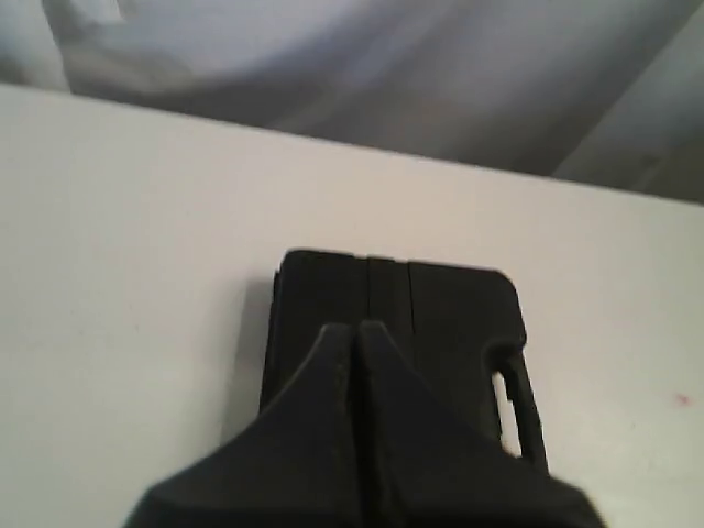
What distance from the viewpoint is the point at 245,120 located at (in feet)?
2.567

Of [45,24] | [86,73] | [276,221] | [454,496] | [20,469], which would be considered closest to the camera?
[454,496]

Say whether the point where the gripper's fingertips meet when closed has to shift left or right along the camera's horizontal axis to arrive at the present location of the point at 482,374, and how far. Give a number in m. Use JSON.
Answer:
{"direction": "right", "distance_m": 0.104}

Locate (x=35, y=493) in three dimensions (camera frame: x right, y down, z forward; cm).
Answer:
(-21.4, 17.3, 37.2)

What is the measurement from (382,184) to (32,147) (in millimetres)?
378

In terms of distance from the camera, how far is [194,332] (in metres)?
0.470

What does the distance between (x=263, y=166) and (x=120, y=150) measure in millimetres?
154

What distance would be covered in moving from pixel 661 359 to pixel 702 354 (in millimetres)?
51

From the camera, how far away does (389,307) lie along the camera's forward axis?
45.6cm

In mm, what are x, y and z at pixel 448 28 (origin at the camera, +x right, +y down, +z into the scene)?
(122, -262, 674)

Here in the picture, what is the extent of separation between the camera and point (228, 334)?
0.475 meters

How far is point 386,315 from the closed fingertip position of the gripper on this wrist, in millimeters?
333

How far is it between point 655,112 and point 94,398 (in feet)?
2.648

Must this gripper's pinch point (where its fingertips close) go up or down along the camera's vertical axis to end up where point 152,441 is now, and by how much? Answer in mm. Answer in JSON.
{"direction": "down", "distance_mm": 119}

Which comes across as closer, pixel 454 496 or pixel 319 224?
pixel 454 496

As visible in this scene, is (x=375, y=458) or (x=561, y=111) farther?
(x=561, y=111)

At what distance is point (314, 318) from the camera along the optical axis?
43.5 centimetres

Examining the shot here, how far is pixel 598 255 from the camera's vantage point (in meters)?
0.625

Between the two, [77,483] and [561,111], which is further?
[561,111]

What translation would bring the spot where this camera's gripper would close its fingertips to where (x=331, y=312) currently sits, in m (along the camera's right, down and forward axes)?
(-0.017, 0.028, 0.322)

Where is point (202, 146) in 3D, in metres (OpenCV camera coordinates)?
(-0.169, -0.106, 0.623)

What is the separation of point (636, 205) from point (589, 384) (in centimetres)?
29.4

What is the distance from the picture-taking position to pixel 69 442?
0.397 m

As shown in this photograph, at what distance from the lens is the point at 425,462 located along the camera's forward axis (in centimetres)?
6.4

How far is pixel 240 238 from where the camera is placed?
54.7 cm

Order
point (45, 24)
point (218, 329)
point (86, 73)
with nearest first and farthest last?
point (218, 329) → point (45, 24) → point (86, 73)

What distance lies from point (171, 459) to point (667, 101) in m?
0.786
